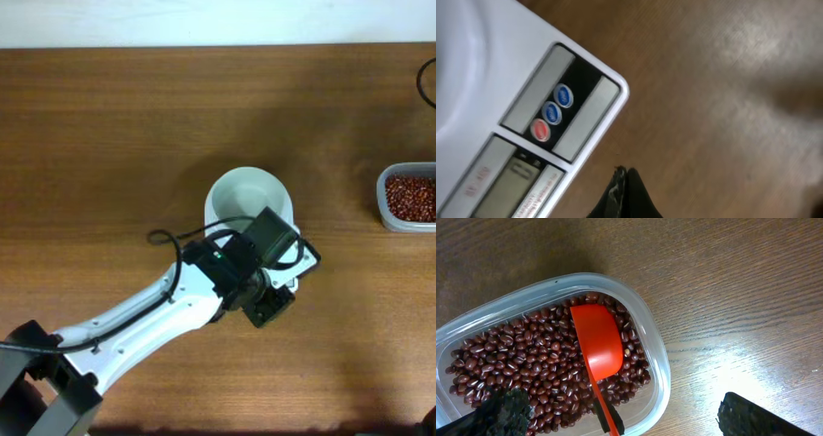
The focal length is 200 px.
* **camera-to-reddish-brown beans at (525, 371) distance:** 153 millimetres
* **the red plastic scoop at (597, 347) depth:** 139 millimetres
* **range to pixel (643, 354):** 152 millimetres
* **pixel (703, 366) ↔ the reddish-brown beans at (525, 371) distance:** 166 millimetres
